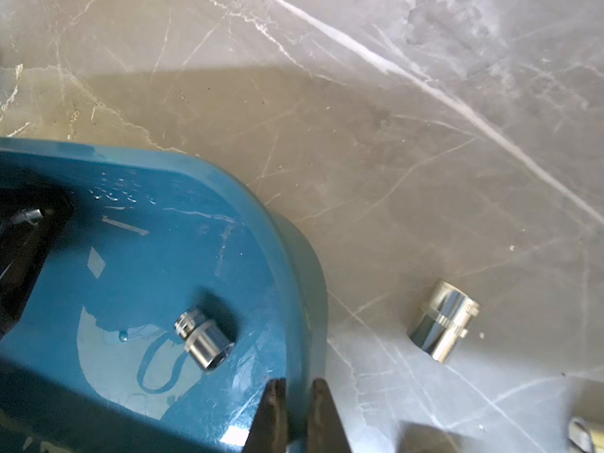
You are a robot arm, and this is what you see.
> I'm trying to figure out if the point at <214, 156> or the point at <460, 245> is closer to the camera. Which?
The point at <460, 245>
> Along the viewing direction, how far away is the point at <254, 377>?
0.154 metres
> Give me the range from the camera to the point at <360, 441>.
0.148 metres
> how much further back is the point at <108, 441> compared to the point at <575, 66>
0.040 metres
